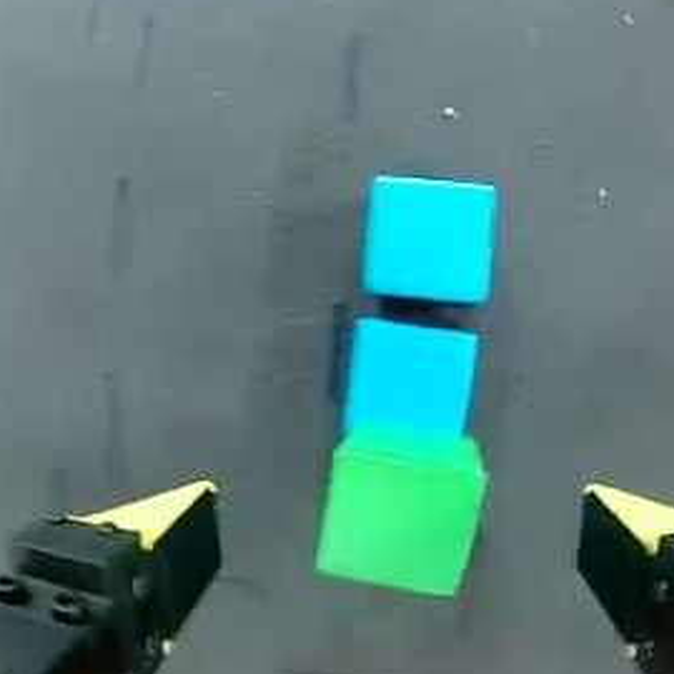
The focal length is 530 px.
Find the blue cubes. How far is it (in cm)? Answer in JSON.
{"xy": [429, 236], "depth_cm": 12.9}
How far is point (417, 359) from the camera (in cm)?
12.9
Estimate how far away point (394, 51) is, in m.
0.16
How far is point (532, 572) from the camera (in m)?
0.15
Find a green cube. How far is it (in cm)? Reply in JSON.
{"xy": [404, 509], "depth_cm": 10.1}
